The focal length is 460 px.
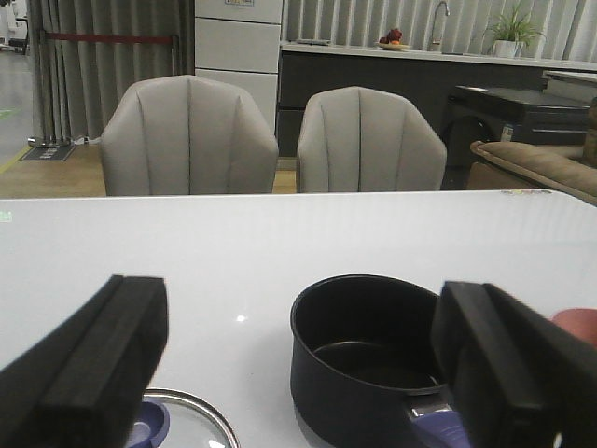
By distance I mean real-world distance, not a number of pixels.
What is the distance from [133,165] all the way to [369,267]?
813mm

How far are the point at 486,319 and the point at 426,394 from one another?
0.29 meters

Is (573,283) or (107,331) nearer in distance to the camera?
(107,331)

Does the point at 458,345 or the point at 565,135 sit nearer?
the point at 458,345

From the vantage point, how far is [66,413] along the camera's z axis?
6.6 cm

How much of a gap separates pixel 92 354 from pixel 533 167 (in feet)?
6.12

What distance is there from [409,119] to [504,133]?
33.31 inches

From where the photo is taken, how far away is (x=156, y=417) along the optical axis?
35.4 cm

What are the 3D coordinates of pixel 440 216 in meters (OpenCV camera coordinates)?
(0.288, 0.026, 0.934)

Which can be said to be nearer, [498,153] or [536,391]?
[536,391]

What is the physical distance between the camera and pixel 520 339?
8.3 cm

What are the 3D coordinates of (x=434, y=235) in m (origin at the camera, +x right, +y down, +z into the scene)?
(0.246, 0.059, 0.837)

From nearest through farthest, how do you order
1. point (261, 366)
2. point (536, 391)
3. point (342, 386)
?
point (536, 391)
point (342, 386)
point (261, 366)

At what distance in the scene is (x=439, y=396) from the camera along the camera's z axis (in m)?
0.35

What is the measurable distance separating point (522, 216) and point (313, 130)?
2.053ft

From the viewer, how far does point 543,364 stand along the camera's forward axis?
0.251ft

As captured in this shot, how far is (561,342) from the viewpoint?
0.08 m

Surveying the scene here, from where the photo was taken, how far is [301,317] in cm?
46.0

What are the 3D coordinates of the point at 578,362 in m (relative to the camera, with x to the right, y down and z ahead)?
(0.043, 0.025, 0.072)

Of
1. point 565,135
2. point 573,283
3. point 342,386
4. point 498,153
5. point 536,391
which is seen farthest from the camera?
point 565,135

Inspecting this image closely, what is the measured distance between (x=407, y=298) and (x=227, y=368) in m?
0.20

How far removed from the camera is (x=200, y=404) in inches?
16.66

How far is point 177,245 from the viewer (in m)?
0.72
